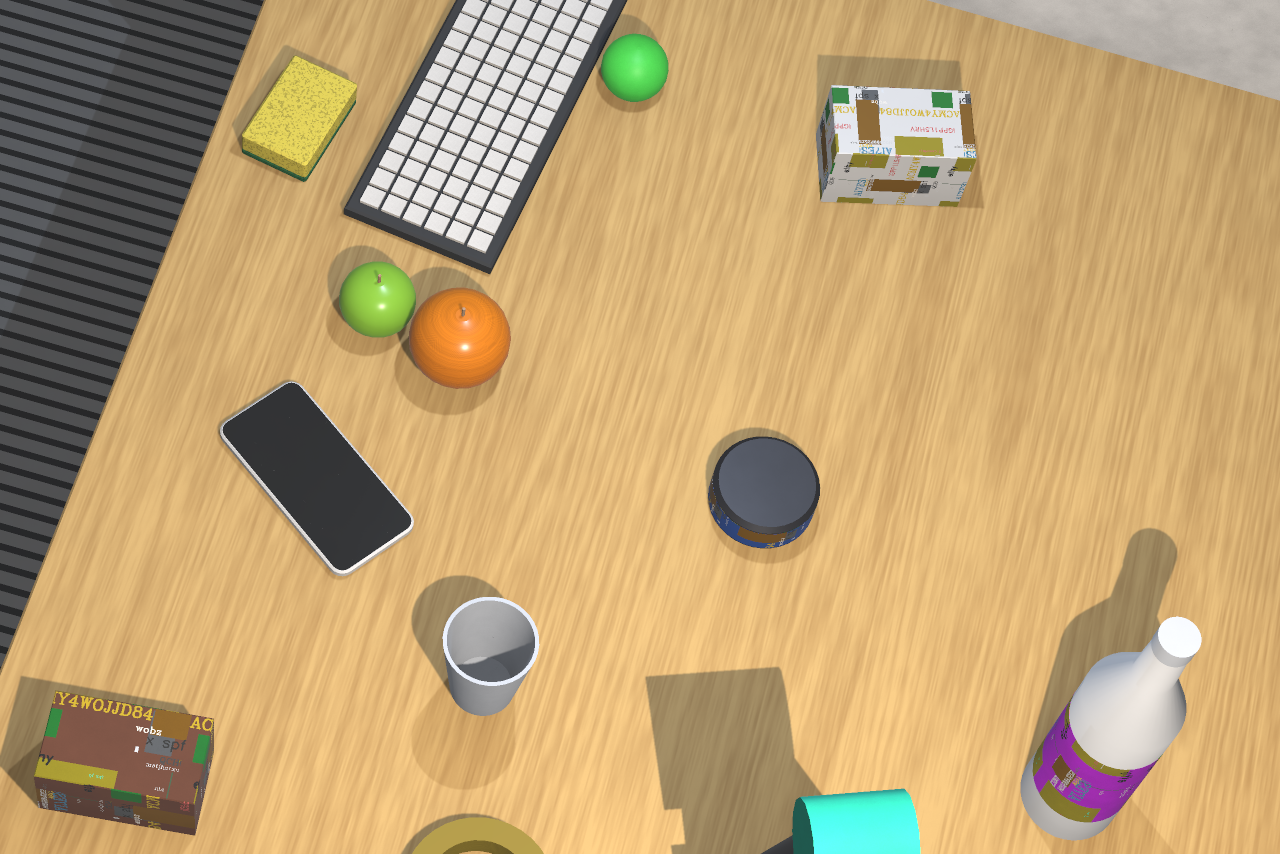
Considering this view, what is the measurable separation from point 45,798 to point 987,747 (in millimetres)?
708

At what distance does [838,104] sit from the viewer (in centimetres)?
245.6

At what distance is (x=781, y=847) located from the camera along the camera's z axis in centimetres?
189.5

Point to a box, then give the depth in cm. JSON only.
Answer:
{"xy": [895, 146], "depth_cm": 244.4}

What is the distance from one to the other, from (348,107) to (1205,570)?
0.793 m

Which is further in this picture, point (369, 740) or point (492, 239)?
point (492, 239)

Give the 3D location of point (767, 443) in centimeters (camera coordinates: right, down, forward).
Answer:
(10.0, 1.3, 235.0)

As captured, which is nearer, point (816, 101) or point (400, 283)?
point (400, 283)

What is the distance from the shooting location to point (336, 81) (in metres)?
2.464

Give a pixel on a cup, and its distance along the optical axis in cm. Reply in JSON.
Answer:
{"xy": [488, 653], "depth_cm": 226.6}

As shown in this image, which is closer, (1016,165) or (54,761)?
(54,761)

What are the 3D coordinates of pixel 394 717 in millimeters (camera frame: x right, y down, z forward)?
(-184, 218, 2244)

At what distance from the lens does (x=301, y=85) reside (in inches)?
96.76

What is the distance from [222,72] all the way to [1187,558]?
137.2 cm

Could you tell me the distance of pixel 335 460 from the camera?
2327mm

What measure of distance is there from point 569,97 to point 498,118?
65mm

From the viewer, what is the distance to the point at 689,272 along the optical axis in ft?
8.051

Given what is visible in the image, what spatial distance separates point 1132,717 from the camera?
2.082 m

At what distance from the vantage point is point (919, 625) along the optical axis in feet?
7.651
